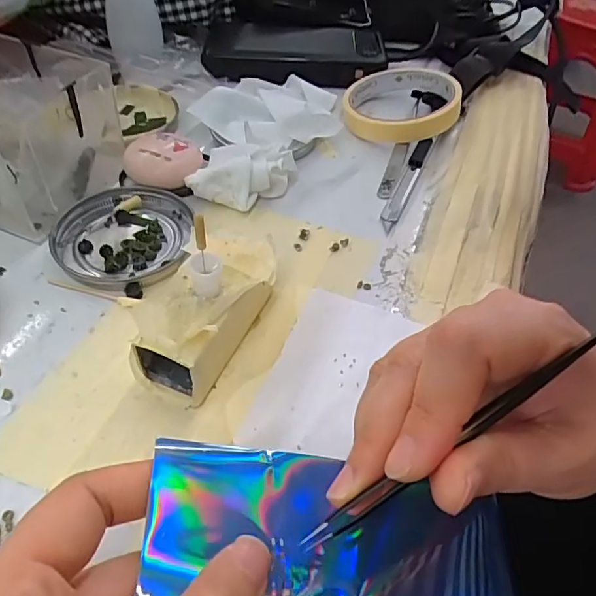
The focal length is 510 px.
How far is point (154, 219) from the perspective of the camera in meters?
0.30

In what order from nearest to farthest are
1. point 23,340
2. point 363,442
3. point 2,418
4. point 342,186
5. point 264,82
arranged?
point 363,442 < point 2,418 < point 23,340 < point 342,186 < point 264,82

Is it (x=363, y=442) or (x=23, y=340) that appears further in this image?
(x=23, y=340)

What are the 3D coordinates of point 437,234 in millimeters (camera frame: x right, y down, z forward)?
(86, -39, 312)

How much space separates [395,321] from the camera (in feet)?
0.87

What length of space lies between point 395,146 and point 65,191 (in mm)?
225

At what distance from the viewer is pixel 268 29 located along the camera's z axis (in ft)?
1.49

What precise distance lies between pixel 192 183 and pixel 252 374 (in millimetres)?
137

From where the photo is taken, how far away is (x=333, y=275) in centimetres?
28.6

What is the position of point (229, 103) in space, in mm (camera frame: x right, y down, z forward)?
(-53, -148, 386)

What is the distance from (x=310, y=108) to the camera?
1.179 feet

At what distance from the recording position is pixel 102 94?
30.1 centimetres

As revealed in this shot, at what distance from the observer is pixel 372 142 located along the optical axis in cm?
37.5

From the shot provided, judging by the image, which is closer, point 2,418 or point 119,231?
point 2,418

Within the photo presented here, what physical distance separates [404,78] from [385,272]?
0.21m

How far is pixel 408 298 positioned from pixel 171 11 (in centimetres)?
33.6

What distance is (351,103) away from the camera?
1.307 ft

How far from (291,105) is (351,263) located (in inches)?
5.77

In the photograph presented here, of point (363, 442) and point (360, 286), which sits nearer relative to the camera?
point (363, 442)

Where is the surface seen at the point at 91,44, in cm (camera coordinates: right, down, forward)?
(-17.5, -21.6, 43.0)

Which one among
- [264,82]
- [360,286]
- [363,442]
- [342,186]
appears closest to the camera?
[363,442]

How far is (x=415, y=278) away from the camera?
0.29 meters

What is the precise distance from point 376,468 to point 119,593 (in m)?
0.08
